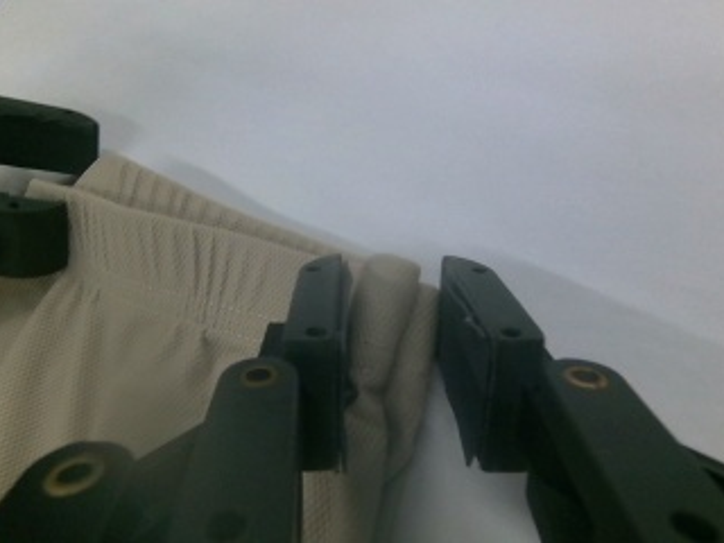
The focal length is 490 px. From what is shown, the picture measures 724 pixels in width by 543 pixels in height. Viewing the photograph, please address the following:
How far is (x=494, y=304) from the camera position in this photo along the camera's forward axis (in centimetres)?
7.9

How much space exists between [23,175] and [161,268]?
0.392ft

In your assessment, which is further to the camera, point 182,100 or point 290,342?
point 182,100

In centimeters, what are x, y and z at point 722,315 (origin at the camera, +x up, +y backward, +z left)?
(-0.8, -9.5, -6.9)

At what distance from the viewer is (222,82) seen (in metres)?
0.182

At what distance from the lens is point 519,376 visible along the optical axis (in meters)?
0.071

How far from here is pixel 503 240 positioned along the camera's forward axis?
4.58 inches

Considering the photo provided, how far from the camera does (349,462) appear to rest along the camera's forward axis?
8.5cm

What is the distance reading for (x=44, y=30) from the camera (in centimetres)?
25.2

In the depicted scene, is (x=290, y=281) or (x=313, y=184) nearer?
(x=290, y=281)

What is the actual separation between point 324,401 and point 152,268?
0.229ft

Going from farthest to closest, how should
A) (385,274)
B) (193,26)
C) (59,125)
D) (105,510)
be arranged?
(193,26)
(59,125)
(385,274)
(105,510)

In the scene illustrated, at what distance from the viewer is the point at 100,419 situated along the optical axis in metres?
0.104

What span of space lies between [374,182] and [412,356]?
6.0cm

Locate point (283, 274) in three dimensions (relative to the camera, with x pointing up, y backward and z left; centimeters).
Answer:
(-0.1, -10.8, 1.7)

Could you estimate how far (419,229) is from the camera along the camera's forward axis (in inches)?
4.89

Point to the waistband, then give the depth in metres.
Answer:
[150, 252], 0.122 metres

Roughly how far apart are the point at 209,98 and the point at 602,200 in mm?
138
